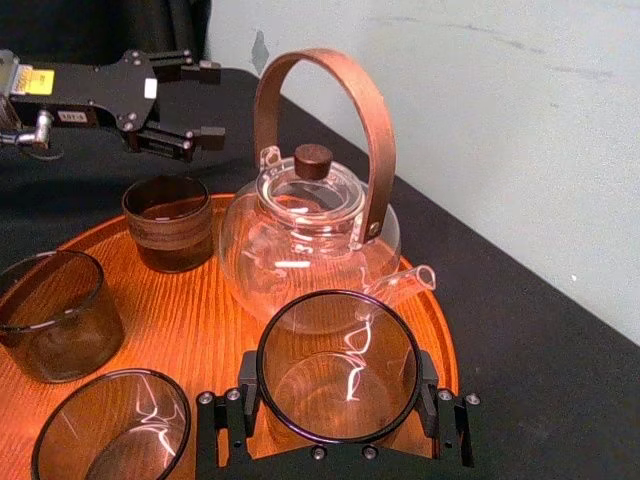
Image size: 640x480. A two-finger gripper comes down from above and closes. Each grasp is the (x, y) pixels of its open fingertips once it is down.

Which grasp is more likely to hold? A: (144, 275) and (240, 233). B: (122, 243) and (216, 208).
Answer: B

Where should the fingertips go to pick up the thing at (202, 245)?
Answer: [[116, 234], [224, 215]]

